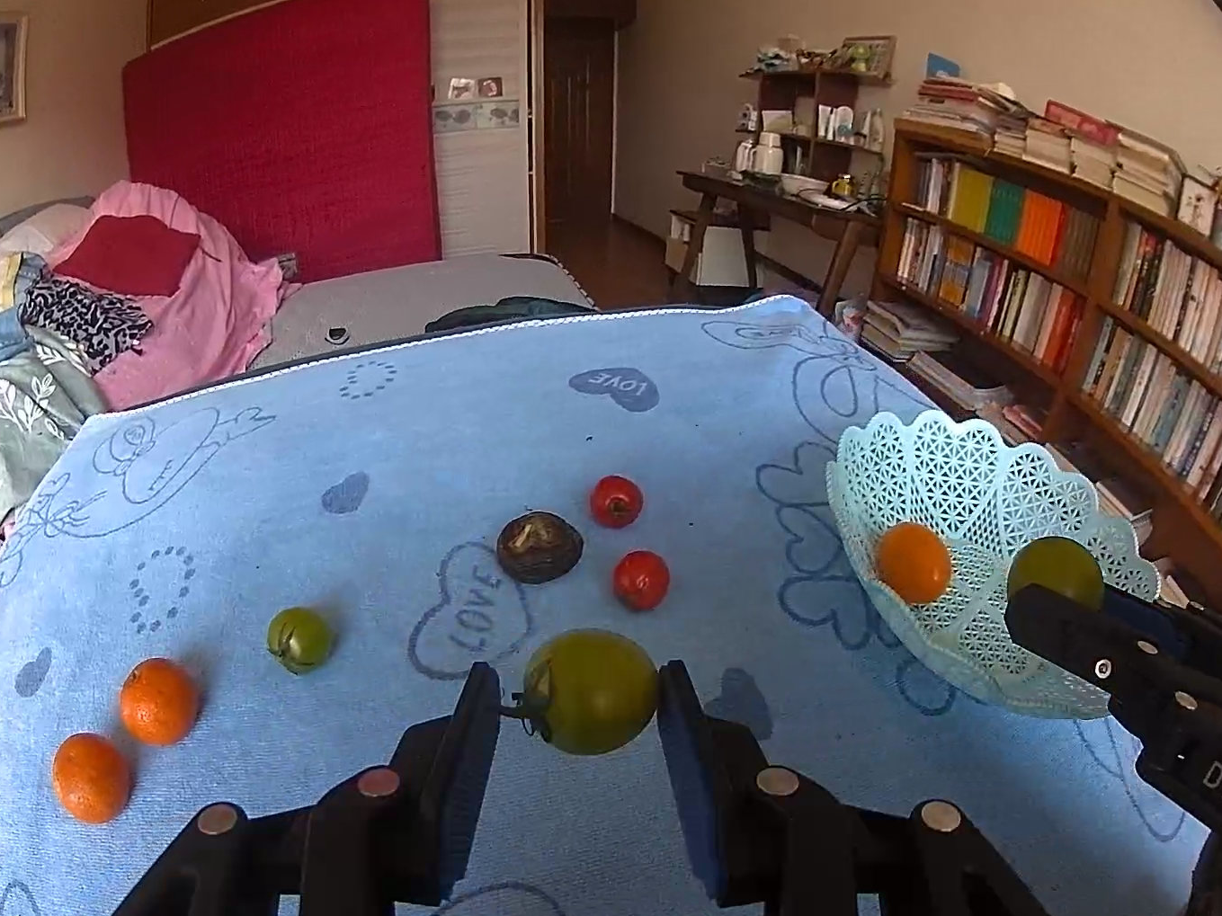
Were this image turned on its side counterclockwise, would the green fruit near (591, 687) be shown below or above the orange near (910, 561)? below
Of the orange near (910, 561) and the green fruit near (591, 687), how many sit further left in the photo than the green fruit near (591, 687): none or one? none
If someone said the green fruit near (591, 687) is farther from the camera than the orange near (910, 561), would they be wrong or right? wrong
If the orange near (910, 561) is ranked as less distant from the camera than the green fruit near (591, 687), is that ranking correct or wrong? wrong
